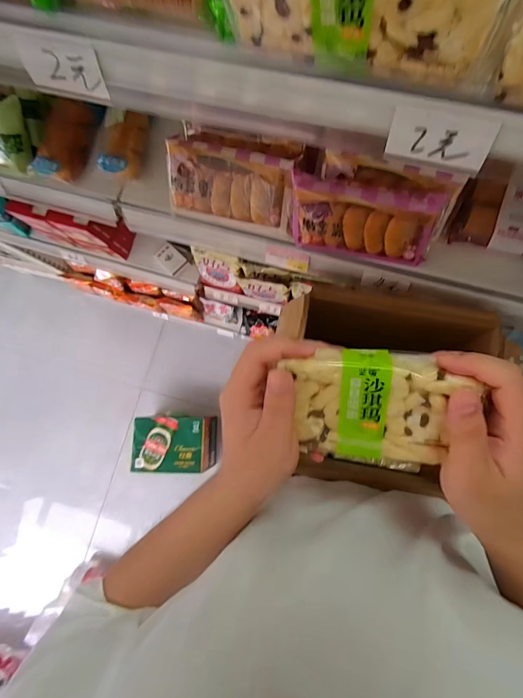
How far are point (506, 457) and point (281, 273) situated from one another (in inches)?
25.34

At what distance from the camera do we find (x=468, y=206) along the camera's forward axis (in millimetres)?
462

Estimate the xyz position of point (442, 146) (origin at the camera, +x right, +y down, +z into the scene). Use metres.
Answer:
(0.129, -0.142, 0.244)

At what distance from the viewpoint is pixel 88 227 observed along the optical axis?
2.784 ft

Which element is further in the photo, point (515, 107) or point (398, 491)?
point (398, 491)

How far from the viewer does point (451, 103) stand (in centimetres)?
22.5

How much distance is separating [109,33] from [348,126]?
0.184 m

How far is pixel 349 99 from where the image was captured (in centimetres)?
23.8

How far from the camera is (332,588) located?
245mm

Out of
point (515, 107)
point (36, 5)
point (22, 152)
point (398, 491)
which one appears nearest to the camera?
point (515, 107)

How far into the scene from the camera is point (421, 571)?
0.257 m

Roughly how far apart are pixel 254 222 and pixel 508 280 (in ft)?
1.185

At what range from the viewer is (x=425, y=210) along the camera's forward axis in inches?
16.57

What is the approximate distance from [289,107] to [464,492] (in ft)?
0.939

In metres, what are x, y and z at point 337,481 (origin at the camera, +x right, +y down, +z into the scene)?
(0.100, 0.169, 0.457)

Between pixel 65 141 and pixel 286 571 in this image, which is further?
pixel 65 141

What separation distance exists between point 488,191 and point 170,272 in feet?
2.413

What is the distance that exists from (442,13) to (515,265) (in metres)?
0.379

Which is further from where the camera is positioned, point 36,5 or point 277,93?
point 36,5

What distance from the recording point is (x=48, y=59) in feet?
0.978

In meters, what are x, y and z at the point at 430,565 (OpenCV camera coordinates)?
(0.129, 0.164, 0.264)

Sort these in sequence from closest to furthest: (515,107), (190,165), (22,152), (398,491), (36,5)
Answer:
(515,107)
(36,5)
(398,491)
(190,165)
(22,152)

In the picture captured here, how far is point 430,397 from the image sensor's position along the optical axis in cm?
25.2
